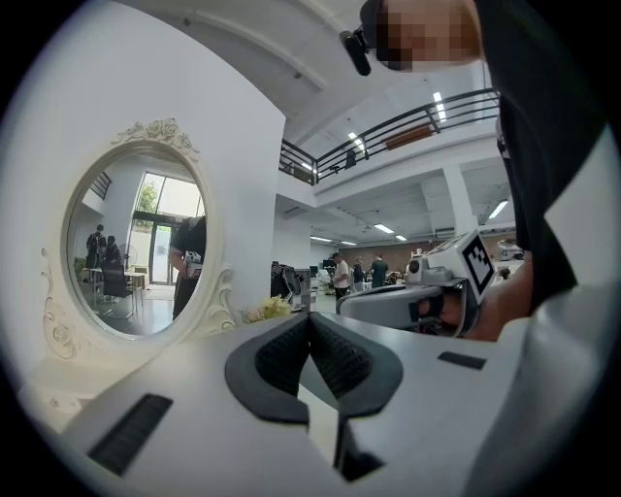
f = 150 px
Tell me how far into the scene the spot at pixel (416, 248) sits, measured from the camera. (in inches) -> 167.1 in.
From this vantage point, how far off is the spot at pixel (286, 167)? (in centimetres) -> 291.7 cm.
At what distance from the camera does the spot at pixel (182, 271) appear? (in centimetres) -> 34.8 cm.
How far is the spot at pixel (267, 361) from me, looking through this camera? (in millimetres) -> 64 mm.
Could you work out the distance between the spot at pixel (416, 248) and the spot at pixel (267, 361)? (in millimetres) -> 5514 mm.
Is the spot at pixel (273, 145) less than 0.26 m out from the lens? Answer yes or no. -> No.
